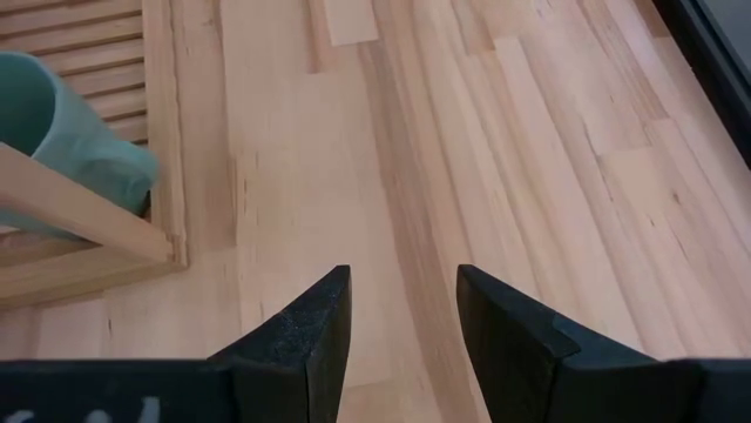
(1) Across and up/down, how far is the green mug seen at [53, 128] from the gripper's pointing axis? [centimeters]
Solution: left: 16.6 cm, up: 3.0 cm
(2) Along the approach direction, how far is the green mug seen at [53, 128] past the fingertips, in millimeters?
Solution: 91 mm
